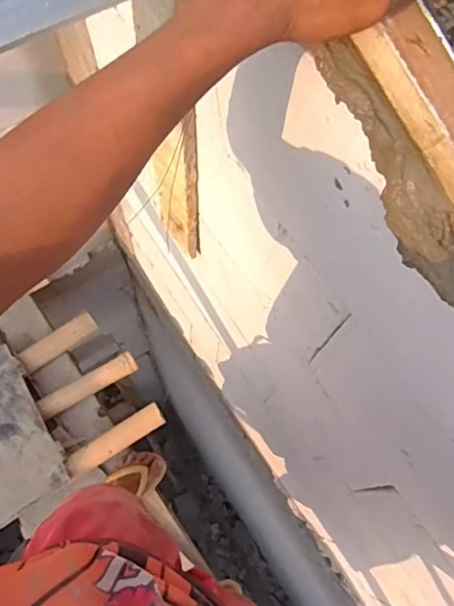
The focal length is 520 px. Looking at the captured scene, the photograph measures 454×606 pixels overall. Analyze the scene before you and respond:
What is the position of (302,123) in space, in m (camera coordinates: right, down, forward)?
(0.057, -0.135, 0.387)

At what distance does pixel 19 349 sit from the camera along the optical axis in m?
1.444

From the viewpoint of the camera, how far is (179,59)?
266mm

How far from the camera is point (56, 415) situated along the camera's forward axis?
1349mm

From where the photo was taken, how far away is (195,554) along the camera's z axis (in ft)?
4.381

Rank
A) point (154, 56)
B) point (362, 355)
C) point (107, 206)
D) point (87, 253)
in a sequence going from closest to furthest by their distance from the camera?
point (154, 56) < point (107, 206) < point (362, 355) < point (87, 253)

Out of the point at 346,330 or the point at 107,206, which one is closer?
the point at 107,206

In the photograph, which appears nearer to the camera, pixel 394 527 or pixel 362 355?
pixel 362 355

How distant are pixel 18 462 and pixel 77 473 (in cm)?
14.2

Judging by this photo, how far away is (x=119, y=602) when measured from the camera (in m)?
0.382

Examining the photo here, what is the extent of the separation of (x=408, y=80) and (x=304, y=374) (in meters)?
0.471

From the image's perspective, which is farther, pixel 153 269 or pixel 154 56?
pixel 153 269

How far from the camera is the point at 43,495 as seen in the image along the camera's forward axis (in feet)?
4.141

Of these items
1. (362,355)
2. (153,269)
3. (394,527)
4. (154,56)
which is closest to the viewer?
(154,56)

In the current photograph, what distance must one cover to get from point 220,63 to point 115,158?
0.250 ft

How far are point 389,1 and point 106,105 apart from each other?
15.7 centimetres

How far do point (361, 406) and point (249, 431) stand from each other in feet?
3.038

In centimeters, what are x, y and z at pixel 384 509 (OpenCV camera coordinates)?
(21.3, 28.0, 71.5)

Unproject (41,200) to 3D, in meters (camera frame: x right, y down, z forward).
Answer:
(-0.096, -0.053, 0.270)

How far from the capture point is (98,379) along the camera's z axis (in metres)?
1.369

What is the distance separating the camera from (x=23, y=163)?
0.266 metres

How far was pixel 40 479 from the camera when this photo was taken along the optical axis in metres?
1.265

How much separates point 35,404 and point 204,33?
121.2 cm
